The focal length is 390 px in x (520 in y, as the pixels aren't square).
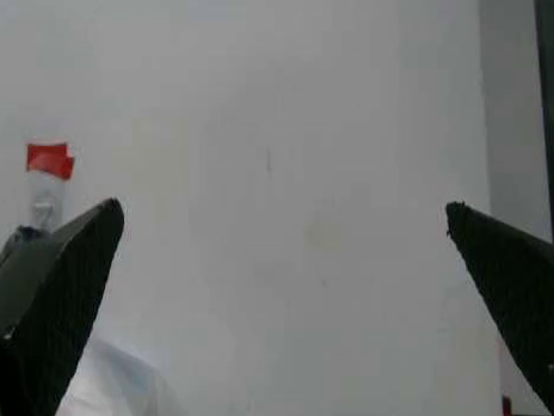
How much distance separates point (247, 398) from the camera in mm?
415

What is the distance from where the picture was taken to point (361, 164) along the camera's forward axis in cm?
45.5

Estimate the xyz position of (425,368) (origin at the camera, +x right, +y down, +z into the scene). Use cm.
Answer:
(15.7, 12.9, 42.9)

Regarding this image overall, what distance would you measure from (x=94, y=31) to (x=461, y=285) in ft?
1.583

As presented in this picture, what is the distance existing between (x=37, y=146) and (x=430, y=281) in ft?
1.537

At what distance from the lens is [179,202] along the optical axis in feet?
1.441

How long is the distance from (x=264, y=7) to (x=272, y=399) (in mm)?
341

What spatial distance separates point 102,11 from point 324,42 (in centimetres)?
27.5

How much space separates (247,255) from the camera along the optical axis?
435 mm

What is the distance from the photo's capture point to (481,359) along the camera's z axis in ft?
1.424

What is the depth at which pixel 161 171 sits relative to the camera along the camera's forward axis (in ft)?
1.453

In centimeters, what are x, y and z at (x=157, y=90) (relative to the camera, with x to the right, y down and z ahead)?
(-14.5, -10.5, 45.4)

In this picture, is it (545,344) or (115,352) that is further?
(115,352)

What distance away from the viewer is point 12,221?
42.7 centimetres

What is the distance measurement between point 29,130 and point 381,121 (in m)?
0.419

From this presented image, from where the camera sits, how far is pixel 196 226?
0.436 meters

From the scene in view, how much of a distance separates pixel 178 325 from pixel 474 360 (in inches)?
12.62

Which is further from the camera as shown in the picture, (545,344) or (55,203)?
(55,203)

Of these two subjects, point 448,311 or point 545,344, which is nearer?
point 545,344

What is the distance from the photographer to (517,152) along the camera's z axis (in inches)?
35.47

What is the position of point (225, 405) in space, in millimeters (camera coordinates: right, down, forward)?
(-57, 160, 413)
